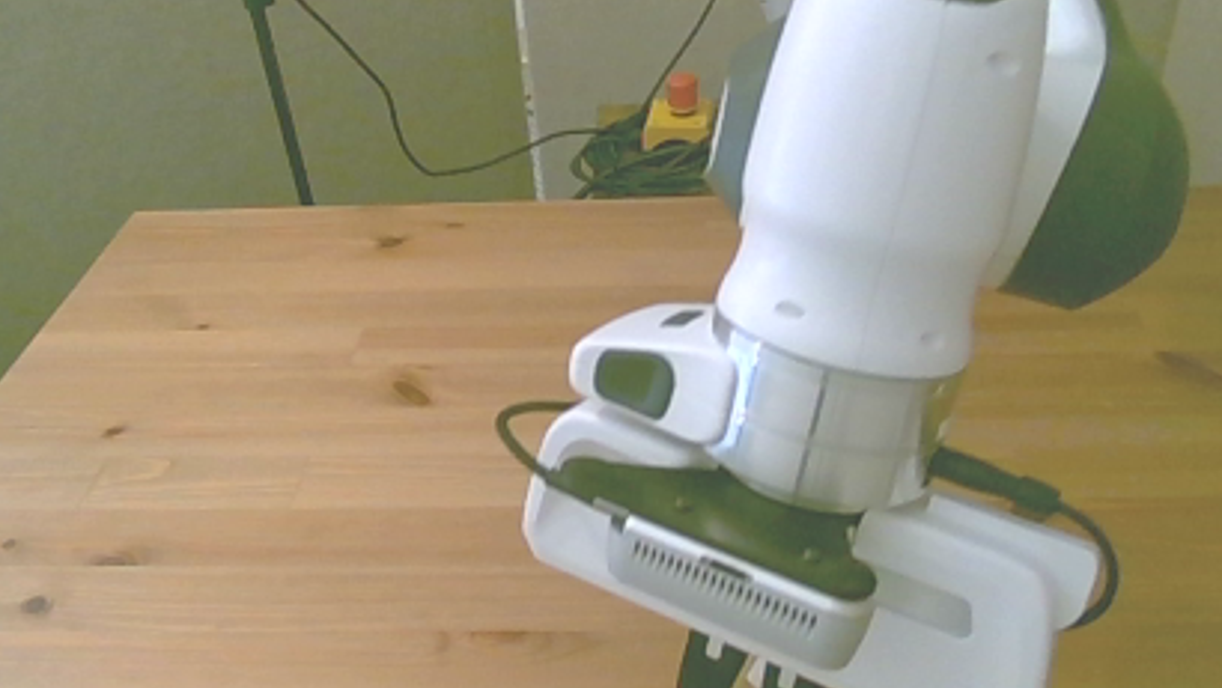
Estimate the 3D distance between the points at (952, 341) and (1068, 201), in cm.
9.0
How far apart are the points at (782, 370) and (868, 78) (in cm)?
9.4
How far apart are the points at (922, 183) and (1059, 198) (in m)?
0.107
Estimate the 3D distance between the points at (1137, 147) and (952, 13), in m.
0.129
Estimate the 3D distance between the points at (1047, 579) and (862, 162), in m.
0.148
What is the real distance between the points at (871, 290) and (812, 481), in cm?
6.6
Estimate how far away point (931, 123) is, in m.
0.339
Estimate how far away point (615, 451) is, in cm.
43.5
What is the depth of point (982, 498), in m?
0.391
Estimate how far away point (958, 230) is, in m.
0.351
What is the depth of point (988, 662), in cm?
38.5
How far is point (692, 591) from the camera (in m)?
0.429
